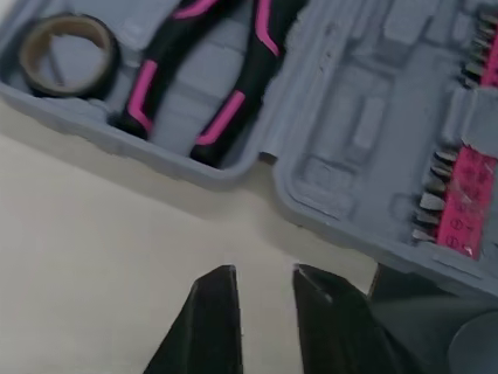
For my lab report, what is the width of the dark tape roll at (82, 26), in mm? Approximately 41 millimeters.
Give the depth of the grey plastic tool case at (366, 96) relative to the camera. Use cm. Depth: 19.7 centimeters.
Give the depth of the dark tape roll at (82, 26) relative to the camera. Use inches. Somewhere near 7.7 inches.
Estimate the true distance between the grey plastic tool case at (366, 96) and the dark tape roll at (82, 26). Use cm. My estimate is 12.6 centimeters.
